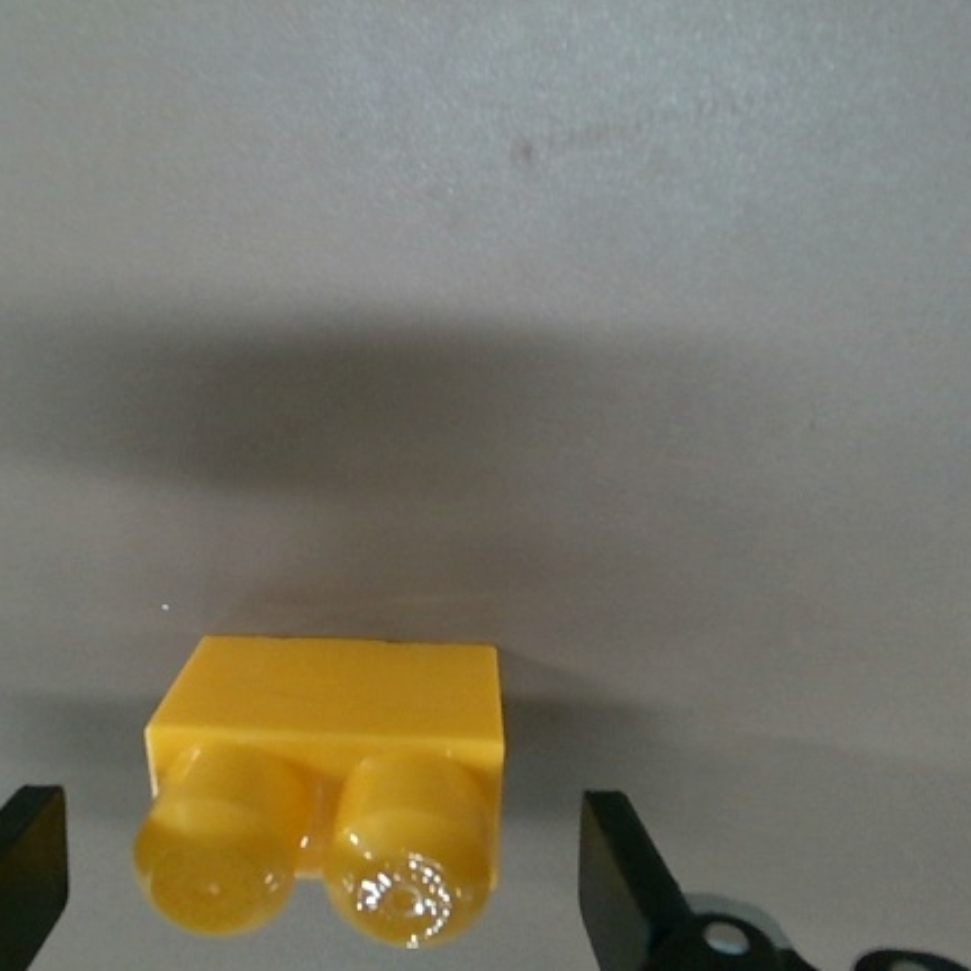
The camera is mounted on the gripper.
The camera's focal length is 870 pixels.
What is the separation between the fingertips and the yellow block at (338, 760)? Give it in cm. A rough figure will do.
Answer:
Around 2 cm.
